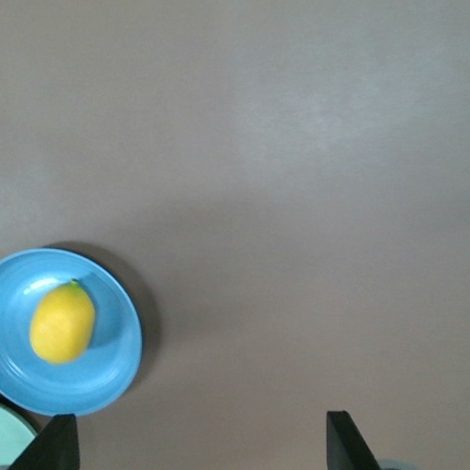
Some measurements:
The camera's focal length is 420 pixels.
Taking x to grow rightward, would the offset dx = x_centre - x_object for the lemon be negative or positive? positive
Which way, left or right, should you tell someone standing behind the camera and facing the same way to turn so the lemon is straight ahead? left
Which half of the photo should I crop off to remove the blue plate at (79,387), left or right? left
